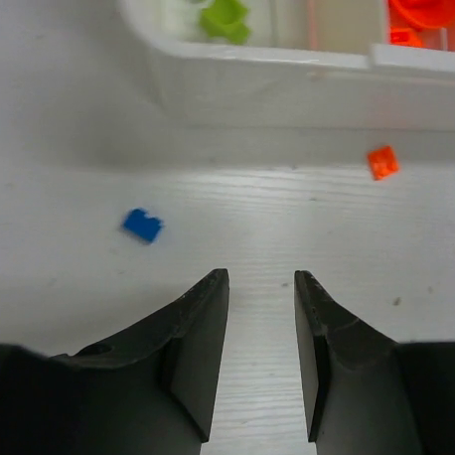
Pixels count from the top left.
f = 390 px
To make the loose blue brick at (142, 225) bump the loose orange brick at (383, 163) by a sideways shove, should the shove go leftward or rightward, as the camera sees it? rightward
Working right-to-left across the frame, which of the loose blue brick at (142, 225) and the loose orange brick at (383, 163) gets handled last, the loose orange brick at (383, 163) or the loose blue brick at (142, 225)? the loose blue brick
